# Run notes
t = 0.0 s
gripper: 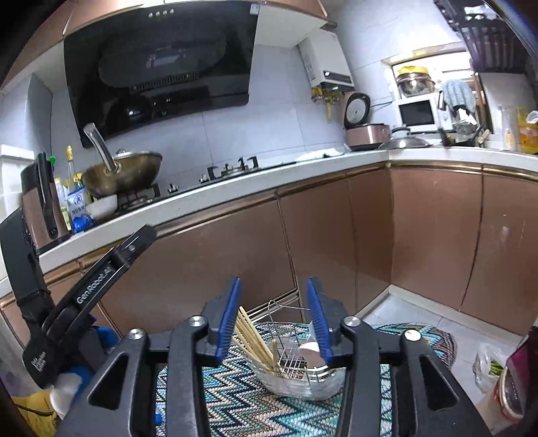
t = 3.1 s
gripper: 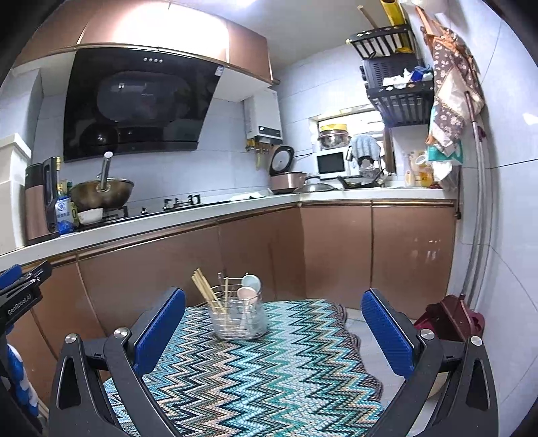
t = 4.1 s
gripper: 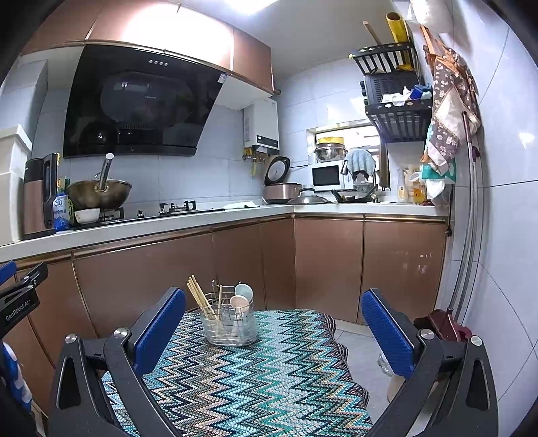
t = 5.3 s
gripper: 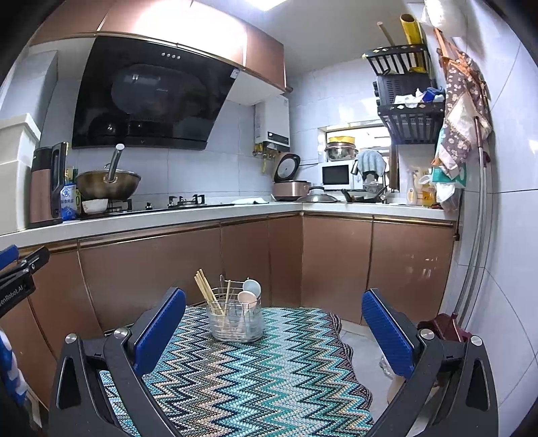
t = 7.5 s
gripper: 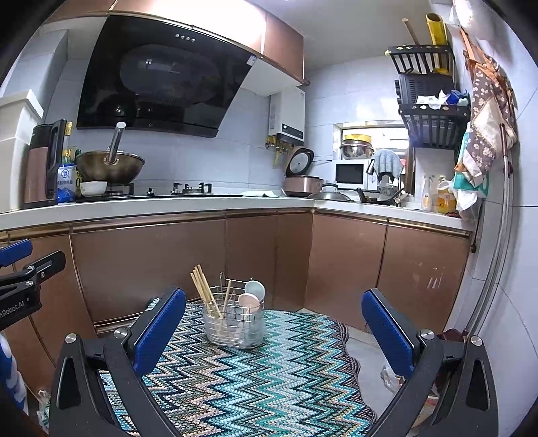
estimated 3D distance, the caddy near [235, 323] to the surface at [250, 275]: 0.500 m.
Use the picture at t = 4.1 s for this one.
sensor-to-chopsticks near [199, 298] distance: 0.495 m.
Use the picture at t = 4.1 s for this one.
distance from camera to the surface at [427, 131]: 0.940 m.
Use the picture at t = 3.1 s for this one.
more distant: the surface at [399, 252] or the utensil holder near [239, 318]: The surface at [399, 252].
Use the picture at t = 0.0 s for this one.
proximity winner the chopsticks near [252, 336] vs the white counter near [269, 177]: The chopsticks.
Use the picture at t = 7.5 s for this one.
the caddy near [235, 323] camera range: 0.420 m.
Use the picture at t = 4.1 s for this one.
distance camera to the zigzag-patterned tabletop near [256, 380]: 0.363 m.
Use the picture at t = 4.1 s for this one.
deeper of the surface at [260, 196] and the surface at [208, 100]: The surface at [260, 196].
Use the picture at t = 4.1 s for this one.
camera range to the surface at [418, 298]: 0.849 m.
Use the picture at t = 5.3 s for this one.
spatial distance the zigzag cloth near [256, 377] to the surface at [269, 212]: 0.785 m.
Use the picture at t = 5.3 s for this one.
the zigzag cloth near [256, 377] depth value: 0.366 m.
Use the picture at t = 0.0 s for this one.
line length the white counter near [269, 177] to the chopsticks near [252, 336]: 0.386 m.
